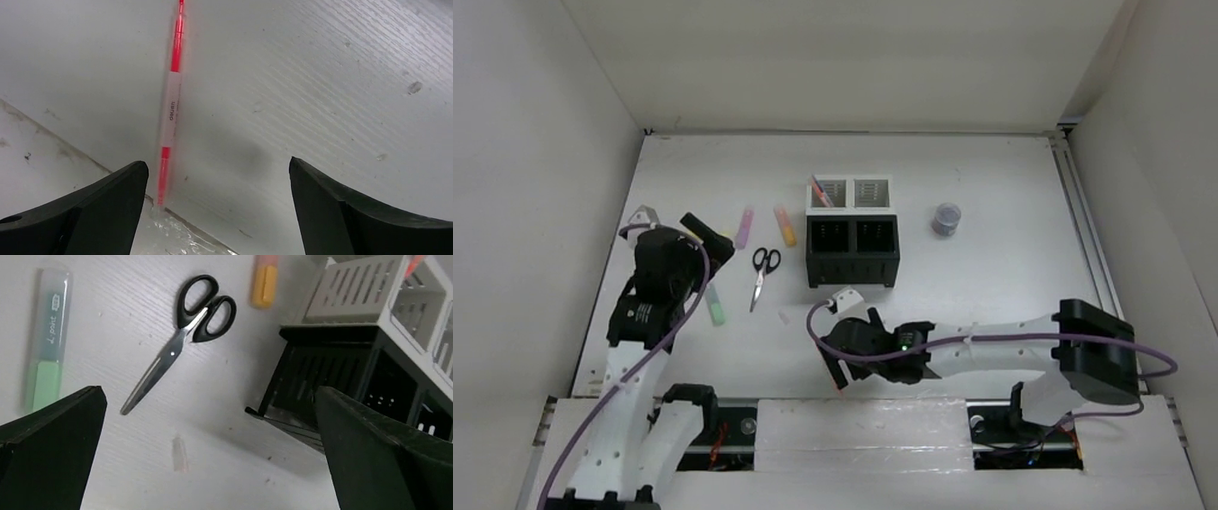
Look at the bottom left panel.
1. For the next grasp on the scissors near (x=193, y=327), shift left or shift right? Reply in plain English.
To center on the scissors near (x=193, y=327), the arm must translate left.
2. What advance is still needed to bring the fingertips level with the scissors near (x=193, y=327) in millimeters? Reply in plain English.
Moving straight along its axis, the tool tip reaches the level of the scissors near (x=193, y=327) after 160 mm.
